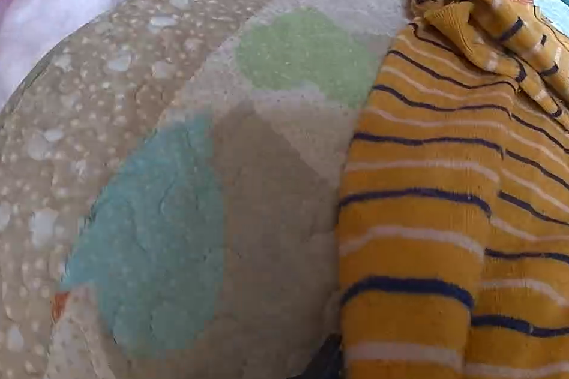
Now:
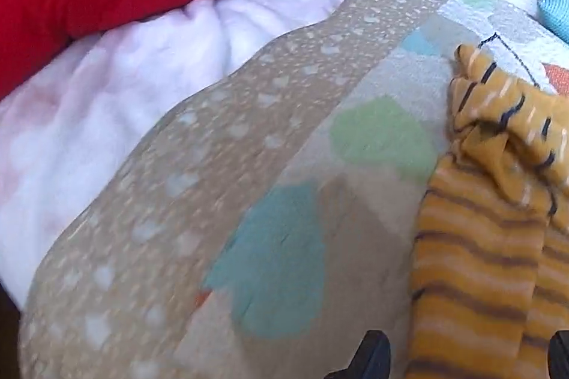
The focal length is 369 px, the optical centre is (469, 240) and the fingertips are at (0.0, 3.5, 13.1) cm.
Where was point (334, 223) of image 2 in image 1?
[236, 164]
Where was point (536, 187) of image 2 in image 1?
[502, 56]
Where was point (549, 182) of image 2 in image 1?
[515, 53]
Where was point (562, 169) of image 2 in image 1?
[529, 37]
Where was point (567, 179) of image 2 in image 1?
[535, 46]
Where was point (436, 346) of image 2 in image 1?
[381, 265]
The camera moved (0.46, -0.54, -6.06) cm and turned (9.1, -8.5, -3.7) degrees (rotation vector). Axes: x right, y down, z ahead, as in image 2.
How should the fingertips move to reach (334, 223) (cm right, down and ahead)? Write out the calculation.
Match in image 1: (236, 164)
Lens distortion: too large to triangulate
Depth ~ 19.5 cm
Right of the camera ~ -7.5 cm
Down from the camera ~ -0.9 cm
Offset = (right, down, depth) - fingertips = (-7.5, -0.9, 19.5) - (0.0, 3.5, 13.1) = (-7.5, -4.4, 6.4) cm
Would the fingertips close on that exact spot? no
